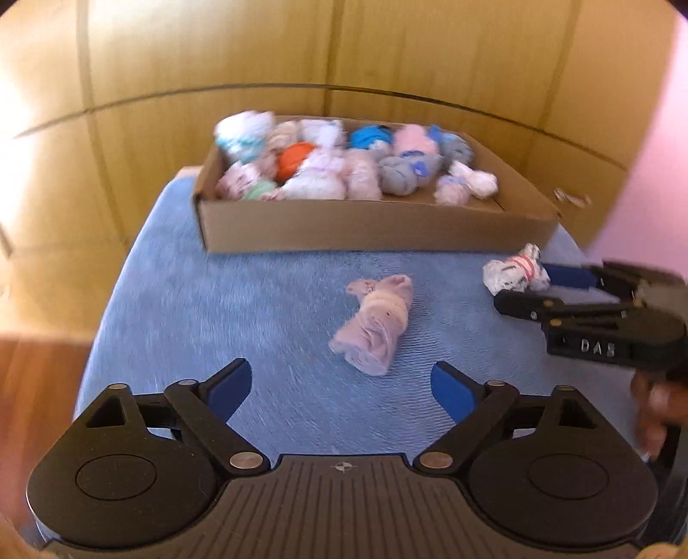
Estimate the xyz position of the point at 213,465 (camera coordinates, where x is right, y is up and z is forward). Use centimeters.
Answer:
(-2.9, -4.0, 5.9)

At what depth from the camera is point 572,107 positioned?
1.143 ft

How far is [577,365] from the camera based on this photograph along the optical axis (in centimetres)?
18.8

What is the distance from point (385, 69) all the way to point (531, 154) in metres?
0.279

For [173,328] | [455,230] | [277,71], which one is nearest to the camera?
[173,328]

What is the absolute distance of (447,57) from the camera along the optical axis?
310 mm

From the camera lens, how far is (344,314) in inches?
7.68

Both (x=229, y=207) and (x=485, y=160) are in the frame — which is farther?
(x=485, y=160)

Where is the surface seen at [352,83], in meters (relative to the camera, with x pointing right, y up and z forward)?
(0.014, 0.253, 0.334)

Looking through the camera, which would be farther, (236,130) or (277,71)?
(277,71)

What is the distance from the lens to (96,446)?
51mm

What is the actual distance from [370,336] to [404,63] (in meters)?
0.347

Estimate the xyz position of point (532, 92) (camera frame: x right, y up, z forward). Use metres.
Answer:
(0.281, 0.288, 0.339)

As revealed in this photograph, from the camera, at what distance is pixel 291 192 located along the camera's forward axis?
0.741ft

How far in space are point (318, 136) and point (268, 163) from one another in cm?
7.0

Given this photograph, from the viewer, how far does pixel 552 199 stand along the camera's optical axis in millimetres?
492

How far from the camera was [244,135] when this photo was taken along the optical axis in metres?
0.240

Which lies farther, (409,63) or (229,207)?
(409,63)

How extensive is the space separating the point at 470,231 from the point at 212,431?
0.232 meters

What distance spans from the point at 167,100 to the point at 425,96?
0.332 metres

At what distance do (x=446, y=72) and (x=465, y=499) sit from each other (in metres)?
0.439

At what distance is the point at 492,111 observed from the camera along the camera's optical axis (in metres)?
0.368

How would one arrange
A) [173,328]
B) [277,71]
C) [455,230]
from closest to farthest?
[173,328] → [455,230] → [277,71]
